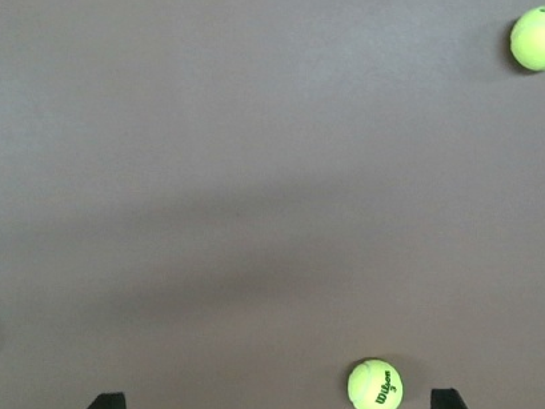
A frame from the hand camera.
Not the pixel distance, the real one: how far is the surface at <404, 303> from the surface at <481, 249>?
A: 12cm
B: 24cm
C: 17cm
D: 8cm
A

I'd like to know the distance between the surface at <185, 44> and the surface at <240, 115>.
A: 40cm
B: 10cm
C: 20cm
B

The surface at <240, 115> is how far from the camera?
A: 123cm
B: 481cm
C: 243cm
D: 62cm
D

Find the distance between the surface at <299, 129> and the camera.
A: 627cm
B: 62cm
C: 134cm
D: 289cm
B

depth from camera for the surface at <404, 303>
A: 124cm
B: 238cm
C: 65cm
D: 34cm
C

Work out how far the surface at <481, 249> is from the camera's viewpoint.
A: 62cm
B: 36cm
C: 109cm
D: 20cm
A

